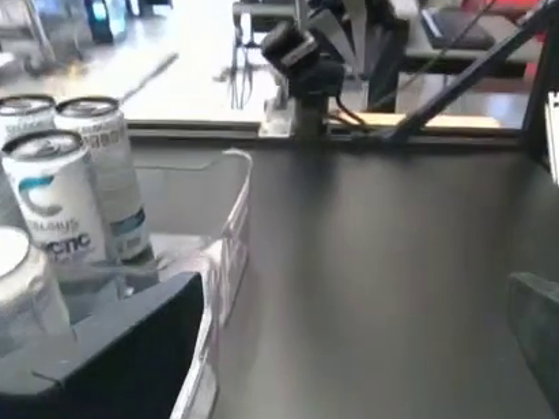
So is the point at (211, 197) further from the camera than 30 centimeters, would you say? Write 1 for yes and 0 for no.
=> 1
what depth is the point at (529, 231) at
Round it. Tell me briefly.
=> The estimated depth of the point at (529, 231) from the camera is 49 centimeters.
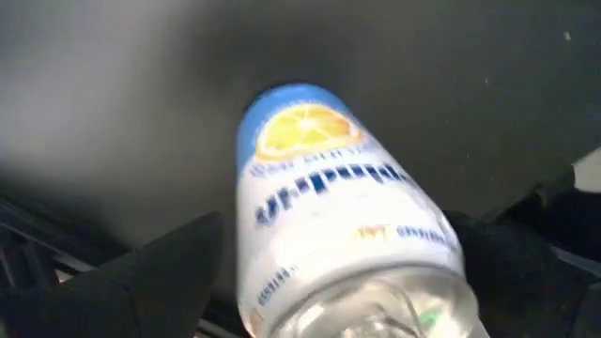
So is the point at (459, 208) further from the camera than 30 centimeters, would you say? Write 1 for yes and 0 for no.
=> 0
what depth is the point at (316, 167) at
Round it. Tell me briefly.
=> The estimated depth of the point at (316, 167) from the camera is 9 centimeters.
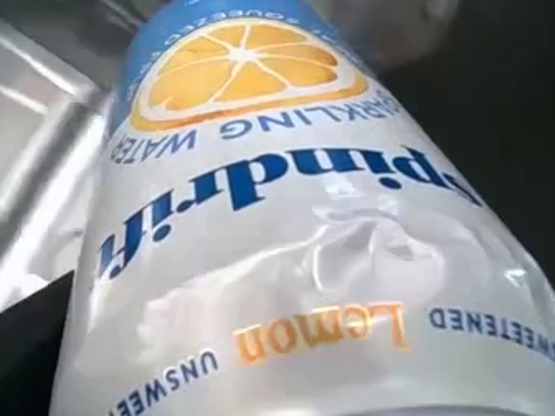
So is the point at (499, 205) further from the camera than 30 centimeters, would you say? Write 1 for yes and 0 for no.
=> 1
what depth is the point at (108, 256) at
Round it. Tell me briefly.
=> The estimated depth of the point at (108, 256) from the camera is 7 centimeters.
